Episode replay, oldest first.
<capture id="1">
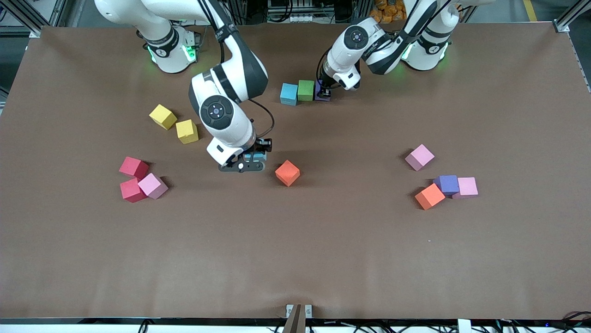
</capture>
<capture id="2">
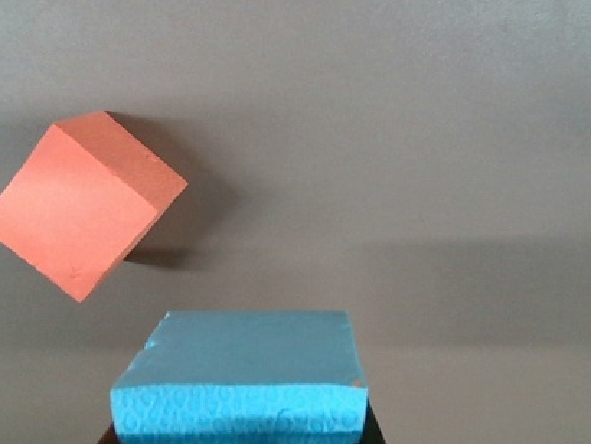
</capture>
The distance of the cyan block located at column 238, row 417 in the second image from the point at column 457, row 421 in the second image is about 25.1 centimetres.
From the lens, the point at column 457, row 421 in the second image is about 33.4 centimetres away.
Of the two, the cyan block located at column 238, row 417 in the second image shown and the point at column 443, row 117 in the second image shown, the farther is the point at column 443, row 117 in the second image shown.
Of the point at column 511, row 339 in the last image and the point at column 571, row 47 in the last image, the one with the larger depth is the point at column 511, row 339 in the last image.
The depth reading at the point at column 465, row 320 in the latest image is 31.5 centimetres.
